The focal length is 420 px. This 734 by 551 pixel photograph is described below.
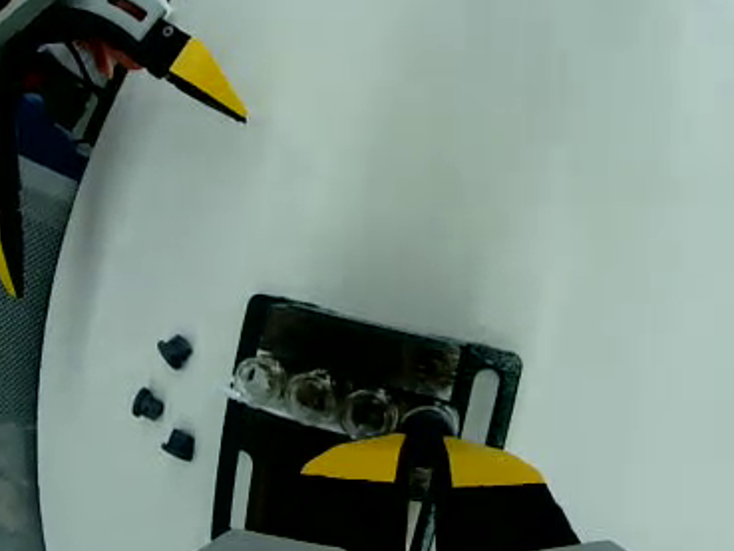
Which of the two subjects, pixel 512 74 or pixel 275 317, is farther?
pixel 512 74

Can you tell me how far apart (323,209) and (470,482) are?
16.4 centimetres

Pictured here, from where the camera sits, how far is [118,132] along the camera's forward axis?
264 millimetres

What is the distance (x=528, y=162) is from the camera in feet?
0.66

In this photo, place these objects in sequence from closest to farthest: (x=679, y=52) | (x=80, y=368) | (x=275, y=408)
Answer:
1. (x=275, y=408)
2. (x=679, y=52)
3. (x=80, y=368)

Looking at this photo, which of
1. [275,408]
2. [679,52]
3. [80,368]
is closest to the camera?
[275,408]

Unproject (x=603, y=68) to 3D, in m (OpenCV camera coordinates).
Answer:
(0.138, -0.121, 0.198)

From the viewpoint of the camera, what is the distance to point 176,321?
0.23m

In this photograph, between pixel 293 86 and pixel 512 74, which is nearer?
pixel 512 74

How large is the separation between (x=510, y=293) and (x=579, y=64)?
0.14 m

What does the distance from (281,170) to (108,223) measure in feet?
0.45

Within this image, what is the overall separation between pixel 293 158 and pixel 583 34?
0.19 meters

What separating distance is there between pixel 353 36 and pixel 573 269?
0.627 ft

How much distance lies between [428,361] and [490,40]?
0.618 ft

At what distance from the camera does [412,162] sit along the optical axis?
213 mm

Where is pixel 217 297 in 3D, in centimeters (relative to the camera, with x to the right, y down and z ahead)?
(-8.3, 1.3, 22.4)

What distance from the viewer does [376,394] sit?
15.4 centimetres

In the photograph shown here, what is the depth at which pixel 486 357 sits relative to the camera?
0.18 m

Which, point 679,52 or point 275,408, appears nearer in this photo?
point 275,408

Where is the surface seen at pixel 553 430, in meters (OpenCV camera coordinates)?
(0.087, 0.076, 0.178)

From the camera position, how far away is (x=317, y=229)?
0.22 m

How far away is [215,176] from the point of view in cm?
23.7

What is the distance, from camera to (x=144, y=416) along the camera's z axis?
214 millimetres
